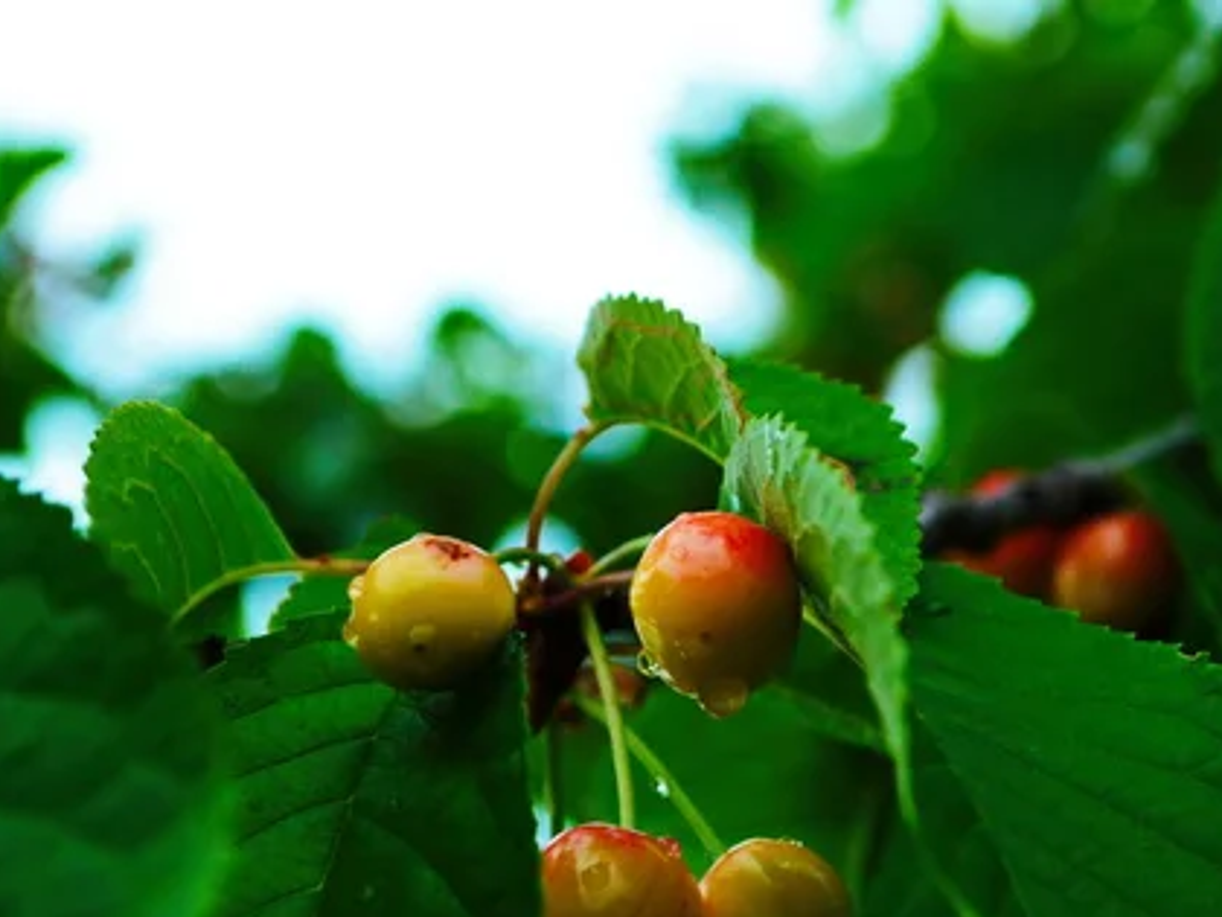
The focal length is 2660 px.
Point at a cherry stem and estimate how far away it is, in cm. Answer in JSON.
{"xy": [557, 828], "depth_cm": 29.8}
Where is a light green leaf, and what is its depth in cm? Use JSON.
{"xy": [827, 554], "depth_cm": 23.7}
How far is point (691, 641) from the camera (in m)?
0.254
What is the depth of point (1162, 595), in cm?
38.9
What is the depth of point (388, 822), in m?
0.263
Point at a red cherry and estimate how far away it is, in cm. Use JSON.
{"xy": [717, 606], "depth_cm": 25.1}
